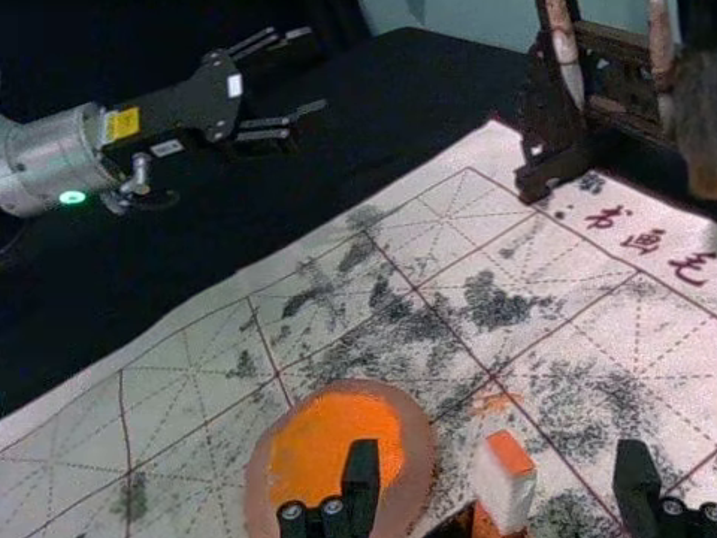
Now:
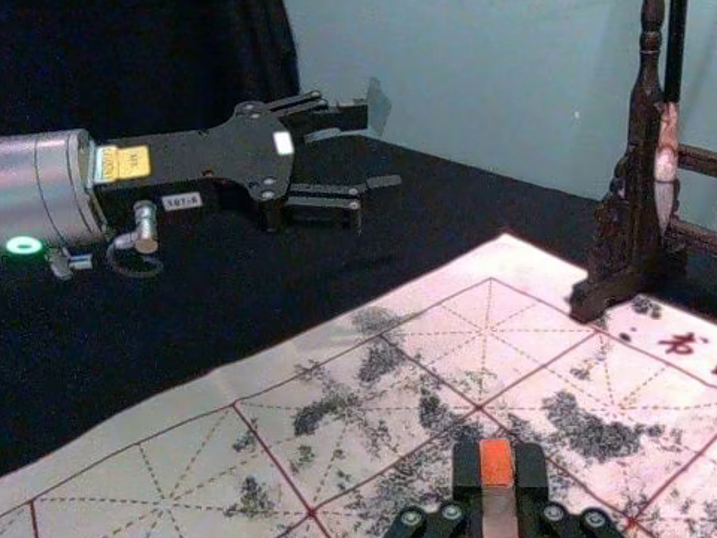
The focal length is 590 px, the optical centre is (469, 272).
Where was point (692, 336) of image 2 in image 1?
[619, 210]
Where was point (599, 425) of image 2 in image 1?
[503, 298]
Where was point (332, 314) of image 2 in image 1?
[333, 215]
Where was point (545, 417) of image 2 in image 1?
[463, 294]
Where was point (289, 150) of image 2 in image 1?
[238, 91]
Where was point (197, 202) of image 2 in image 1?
[178, 147]
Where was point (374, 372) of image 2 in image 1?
[350, 263]
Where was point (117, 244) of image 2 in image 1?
[123, 190]
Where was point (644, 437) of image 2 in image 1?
[535, 307]
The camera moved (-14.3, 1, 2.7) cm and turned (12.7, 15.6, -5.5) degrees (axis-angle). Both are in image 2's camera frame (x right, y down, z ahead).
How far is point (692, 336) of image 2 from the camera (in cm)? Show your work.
Match in image 1: (619, 210)
Lens distortion: small
Corrected for the turn = (619, 210) rotated by (-12.7, -15.6, 5.5) degrees = (454, 348)
Disparity in x = 454 - 692 = -238 px
Pixels from centre = 454 - 469 = -15 px
Depth = (focal length * move right - pixels from centre * move ahead) / disparity = (590 * (-14.3) - (-15) * 2.7) / (-238) = (-8437 - (-40.5)) / (-238) = -8396.5 / (-238) = 35.3 cm
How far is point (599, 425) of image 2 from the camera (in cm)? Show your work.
Match in image 1: (503, 298)
Lens distortion: small
Corrected for the turn = (503, 298) rotated by (-12.7, -15.6, 5.5) degrees = (329, 431)
Disparity in x = 329 - 599 = -270 px
Pixels from centre = 329 - 469 = -140 px
Depth = (focal length * move right - pixels from centre * move ahead) / disparity = (590 * (-14.3) - (-140) * 2.7) / (-270) = (-8437 - (-378)) / (-270) = -8059 / (-270) = 29.8 cm
